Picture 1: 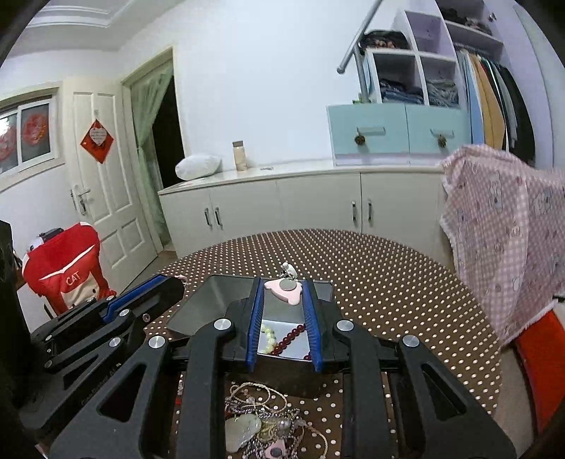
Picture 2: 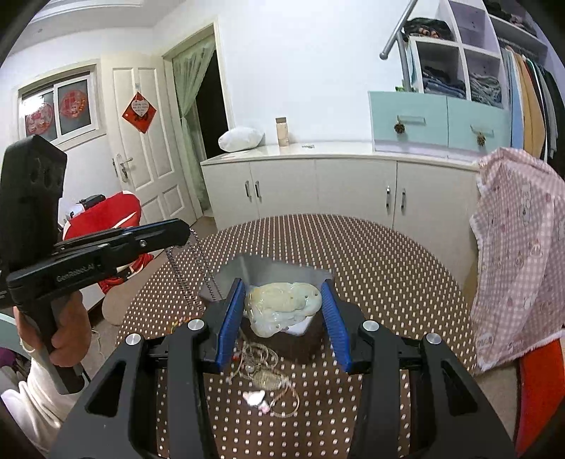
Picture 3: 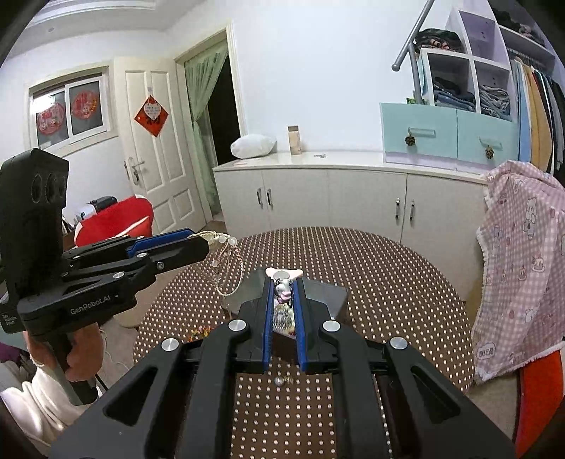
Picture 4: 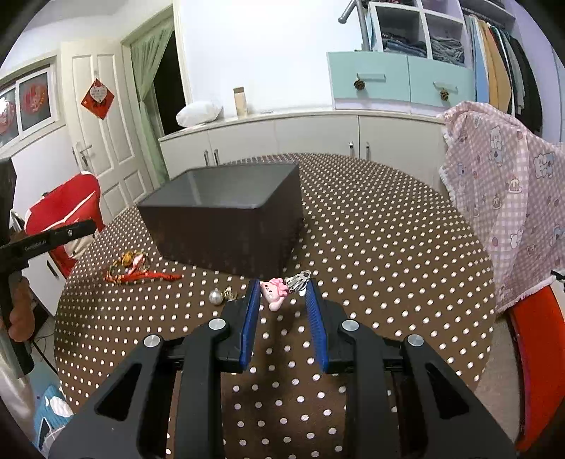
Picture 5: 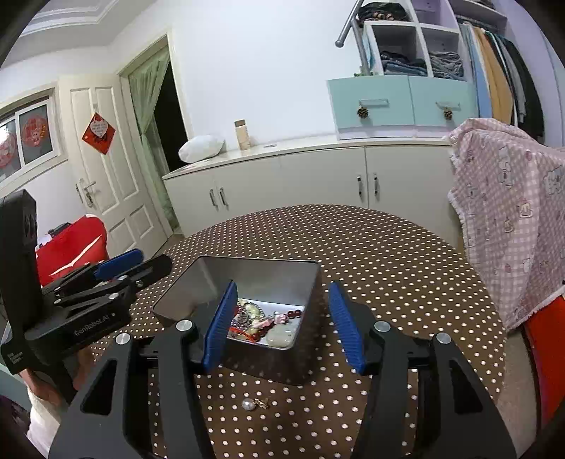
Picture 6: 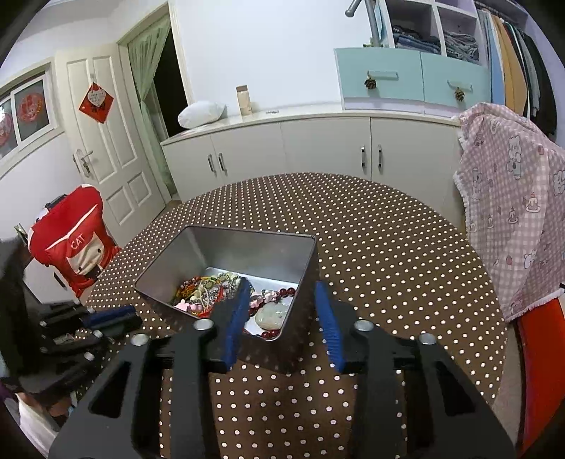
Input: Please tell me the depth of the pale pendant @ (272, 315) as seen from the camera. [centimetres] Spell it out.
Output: nineteen centimetres
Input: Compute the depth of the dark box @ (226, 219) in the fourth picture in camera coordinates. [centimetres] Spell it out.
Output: fifteen centimetres
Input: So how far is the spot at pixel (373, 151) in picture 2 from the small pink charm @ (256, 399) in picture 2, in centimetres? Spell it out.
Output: one hundred one centimetres
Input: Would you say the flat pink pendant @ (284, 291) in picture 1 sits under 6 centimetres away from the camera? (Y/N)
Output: N
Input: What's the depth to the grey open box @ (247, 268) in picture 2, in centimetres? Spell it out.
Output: thirty-one centimetres
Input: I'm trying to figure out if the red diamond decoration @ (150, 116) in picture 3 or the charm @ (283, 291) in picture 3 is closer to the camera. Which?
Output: the charm
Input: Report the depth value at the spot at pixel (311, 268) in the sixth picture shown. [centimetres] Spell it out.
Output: sixteen centimetres
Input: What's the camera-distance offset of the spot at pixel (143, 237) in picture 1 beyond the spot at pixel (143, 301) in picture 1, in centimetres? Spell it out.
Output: one hundred eighty-five centimetres
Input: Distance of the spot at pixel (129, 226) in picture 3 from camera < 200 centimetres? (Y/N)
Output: Y
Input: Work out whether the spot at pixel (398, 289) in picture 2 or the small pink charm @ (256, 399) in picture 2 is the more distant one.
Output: the spot at pixel (398, 289) in picture 2
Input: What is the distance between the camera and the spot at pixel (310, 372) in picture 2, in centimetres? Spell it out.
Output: twenty centimetres
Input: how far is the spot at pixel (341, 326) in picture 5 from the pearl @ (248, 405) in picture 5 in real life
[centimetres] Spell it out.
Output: twelve centimetres
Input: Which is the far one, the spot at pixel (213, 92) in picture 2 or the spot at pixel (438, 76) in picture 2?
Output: the spot at pixel (213, 92) in picture 2
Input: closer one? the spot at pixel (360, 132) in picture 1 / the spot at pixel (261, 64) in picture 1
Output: the spot at pixel (360, 132) in picture 1
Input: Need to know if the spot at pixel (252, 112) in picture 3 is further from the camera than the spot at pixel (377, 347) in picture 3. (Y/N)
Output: Y
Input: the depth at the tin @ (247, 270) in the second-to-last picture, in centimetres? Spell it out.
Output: twenty-three centimetres
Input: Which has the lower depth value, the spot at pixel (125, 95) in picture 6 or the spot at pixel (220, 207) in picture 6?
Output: the spot at pixel (220, 207) in picture 6
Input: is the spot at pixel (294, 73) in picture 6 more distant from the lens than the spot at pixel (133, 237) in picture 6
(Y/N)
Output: N
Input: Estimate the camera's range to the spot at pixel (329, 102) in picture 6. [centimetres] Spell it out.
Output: one hundred thirteen centimetres
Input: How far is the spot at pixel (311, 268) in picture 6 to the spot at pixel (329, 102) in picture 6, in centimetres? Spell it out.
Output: one hundred twenty-eight centimetres
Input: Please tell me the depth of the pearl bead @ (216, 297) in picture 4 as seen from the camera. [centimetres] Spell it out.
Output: fifteen centimetres
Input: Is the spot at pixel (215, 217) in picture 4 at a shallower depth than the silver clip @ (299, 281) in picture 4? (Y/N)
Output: N
